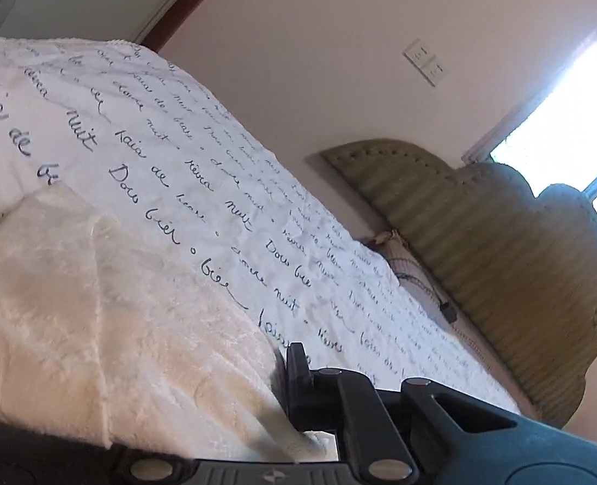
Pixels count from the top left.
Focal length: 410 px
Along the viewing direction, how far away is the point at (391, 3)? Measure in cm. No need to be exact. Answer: ~126 cm
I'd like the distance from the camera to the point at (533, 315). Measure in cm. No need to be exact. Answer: ~163 cm
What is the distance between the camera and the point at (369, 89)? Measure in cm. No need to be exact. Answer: ~137 cm
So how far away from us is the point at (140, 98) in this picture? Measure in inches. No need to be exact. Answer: ~16 in
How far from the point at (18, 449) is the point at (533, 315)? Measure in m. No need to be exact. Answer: ~1.96 m
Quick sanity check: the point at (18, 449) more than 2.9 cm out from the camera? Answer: yep
